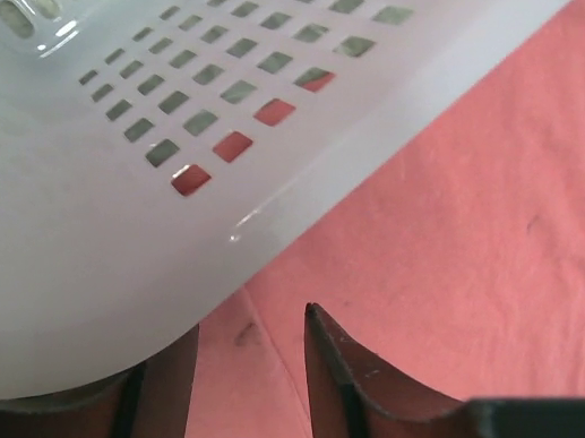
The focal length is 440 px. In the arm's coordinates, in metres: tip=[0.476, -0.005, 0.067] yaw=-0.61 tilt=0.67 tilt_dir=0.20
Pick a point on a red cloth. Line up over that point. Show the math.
Red cloth: at (467, 264)
Spot straight below the gripper: (197, 255)
Gap right in the image ≈ 0.174 m
Gap up in the image ≈ -0.037 m
Image right, in the arm's axes = (cos(yaw), sin(yaw)) = (cos(-0.61), sin(-0.61)) = (0.820, -0.573)
Image up, in the arm's axes = (-sin(yaw), cos(yaw)) = (0.573, 0.820)
Move = gap right · image right + gap up · image up = 0.174 · (0.820, -0.573) + (-0.037) · (0.573, 0.820) = (0.121, -0.130) m
Goal = tip + move = (0.476, -0.005) + (0.121, -0.130) = (0.597, -0.135) m
Distance to move = √(0.121² + (-0.130)²) = 0.178 m
Already lined up (within 0.02 m)? 0.178 ≥ 0.02, so no
